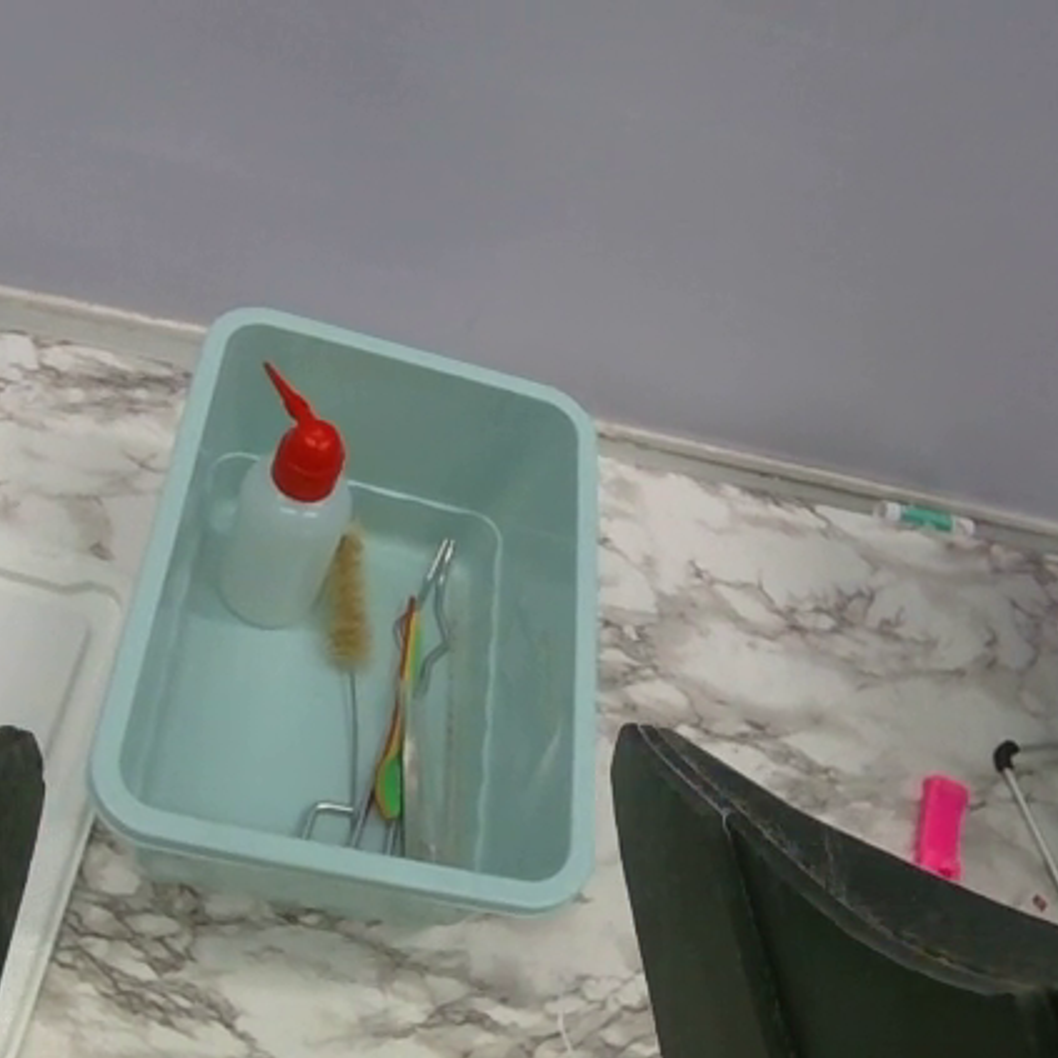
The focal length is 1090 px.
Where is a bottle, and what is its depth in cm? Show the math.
Pixel: (291, 506)
Edge pixels: (240, 489), (350, 514)
Apparent size = √((350 − 240)² + (514 − 489)²) = 113 px
Actual size ≈ 5.8 cm
Depth = focal length × actual size ÷ apparent size = 1090 × 5.8 ÷ 113 = 55.9 cm
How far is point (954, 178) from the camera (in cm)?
61.6
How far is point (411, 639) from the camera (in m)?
0.648
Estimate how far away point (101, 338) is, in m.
0.714
